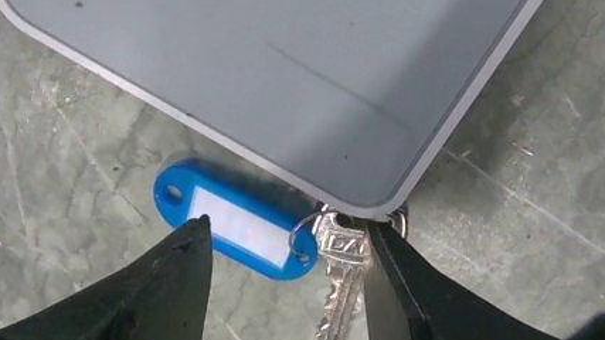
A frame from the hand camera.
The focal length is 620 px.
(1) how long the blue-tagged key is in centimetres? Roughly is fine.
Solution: I make the blue-tagged key about 5 cm.
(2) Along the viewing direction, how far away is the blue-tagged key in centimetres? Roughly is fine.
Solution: Close to 17 cm.
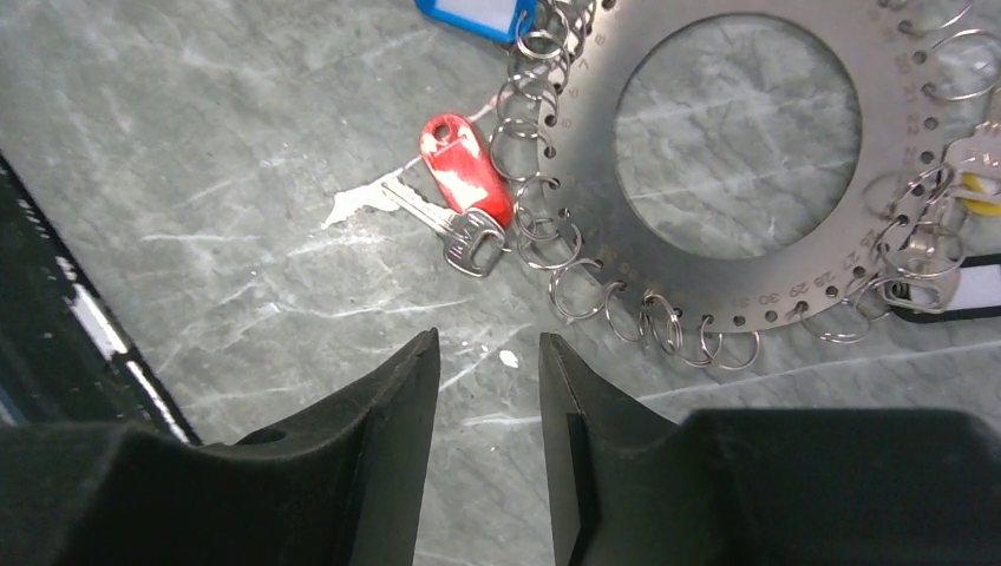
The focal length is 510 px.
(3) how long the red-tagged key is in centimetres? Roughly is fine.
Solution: I make the red-tagged key about 4 cm.
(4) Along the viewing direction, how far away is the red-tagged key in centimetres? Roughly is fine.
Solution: Close to 19 cm.
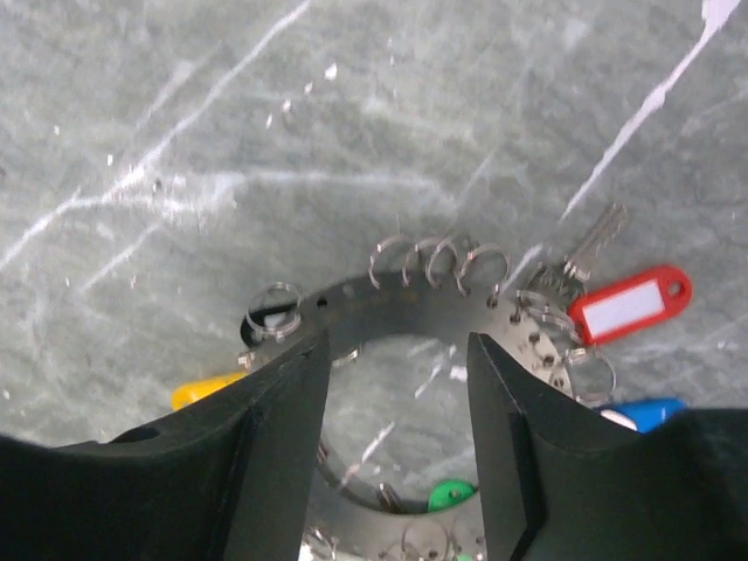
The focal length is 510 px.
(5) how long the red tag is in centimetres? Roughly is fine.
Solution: I make the red tag about 5 cm.
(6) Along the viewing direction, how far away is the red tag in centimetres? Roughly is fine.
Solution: Close to 20 cm.
